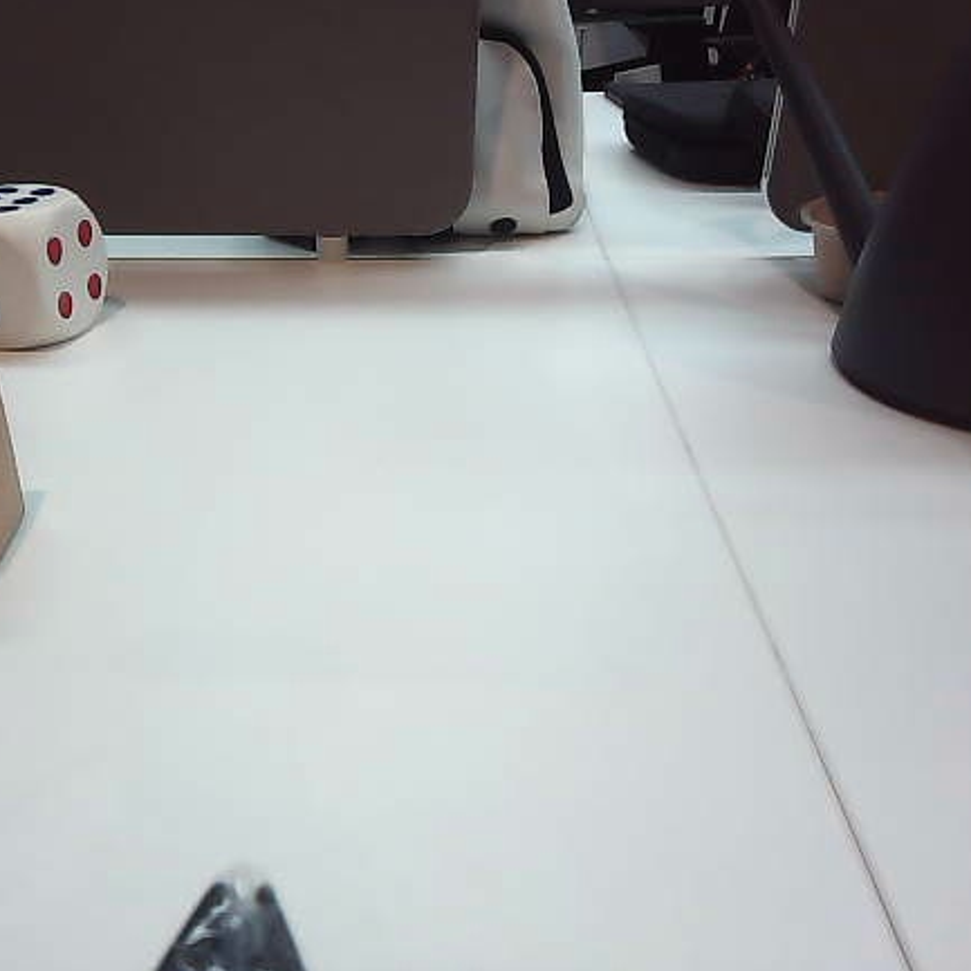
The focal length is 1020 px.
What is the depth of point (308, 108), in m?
0.695
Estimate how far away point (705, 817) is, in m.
0.292
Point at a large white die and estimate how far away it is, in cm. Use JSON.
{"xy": [16, 252], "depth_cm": 58.4}
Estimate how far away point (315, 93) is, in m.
0.690
